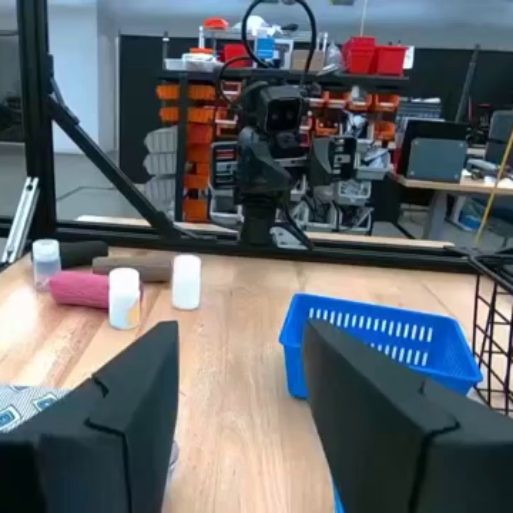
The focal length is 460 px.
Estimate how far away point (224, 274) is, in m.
0.677
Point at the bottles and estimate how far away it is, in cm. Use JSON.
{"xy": [121, 297], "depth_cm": 49.4}
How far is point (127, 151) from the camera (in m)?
4.097
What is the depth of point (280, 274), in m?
0.687
